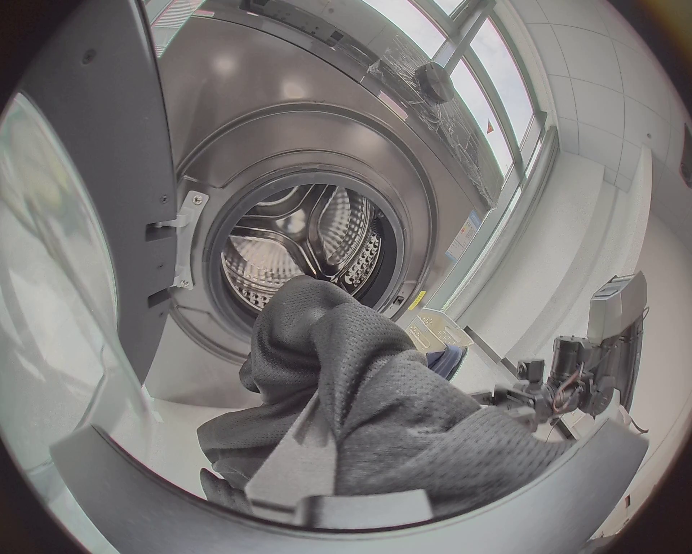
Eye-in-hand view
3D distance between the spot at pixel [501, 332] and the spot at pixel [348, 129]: 251.1 centimetres.
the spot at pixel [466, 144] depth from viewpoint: 22.8 centimetres.
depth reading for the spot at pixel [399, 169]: 23.4 centimetres.
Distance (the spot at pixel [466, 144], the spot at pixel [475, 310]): 232.1 centimetres.
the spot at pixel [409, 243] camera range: 31.9 centimetres.
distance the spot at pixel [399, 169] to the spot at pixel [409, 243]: 13.0 centimetres.
